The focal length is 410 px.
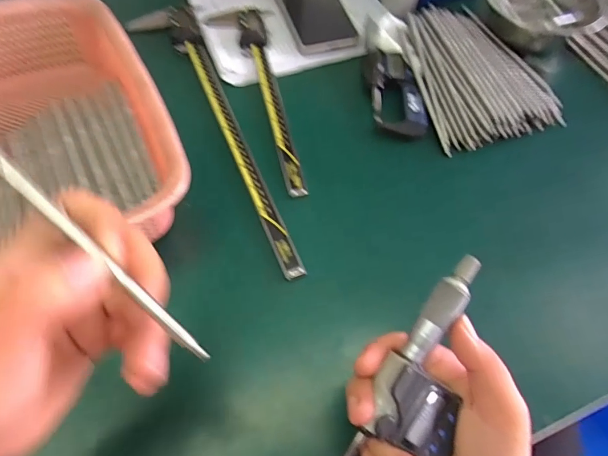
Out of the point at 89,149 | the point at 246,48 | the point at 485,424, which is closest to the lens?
the point at 485,424

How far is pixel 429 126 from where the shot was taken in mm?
407

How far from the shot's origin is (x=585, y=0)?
1.445 feet

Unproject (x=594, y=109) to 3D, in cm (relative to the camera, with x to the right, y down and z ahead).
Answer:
(30.0, -12.3, 43.5)

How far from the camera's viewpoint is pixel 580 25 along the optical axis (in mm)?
448

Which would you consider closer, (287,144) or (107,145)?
(107,145)

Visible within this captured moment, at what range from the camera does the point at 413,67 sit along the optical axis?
43.2 cm

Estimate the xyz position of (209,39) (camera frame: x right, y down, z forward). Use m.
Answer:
(-0.108, -0.216, 0.461)

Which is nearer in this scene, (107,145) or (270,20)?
(107,145)

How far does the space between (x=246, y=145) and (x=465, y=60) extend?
0.238m

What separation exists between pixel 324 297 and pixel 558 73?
0.383 metres

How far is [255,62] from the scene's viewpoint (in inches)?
17.47

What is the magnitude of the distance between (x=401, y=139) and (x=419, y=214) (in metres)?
0.082

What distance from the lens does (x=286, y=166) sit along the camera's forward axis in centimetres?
37.8

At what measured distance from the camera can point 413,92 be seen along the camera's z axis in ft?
1.374

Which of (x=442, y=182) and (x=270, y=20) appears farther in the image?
(x=270, y=20)

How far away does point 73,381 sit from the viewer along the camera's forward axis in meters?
0.186

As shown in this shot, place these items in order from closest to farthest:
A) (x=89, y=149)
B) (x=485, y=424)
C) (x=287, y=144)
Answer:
(x=485, y=424)
(x=89, y=149)
(x=287, y=144)

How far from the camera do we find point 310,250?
0.345 m

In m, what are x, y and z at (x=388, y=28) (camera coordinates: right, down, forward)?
(0.092, -0.217, 0.447)

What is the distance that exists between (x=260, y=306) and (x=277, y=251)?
47 mm

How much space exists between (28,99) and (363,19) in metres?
0.386

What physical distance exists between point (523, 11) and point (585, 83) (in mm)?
106
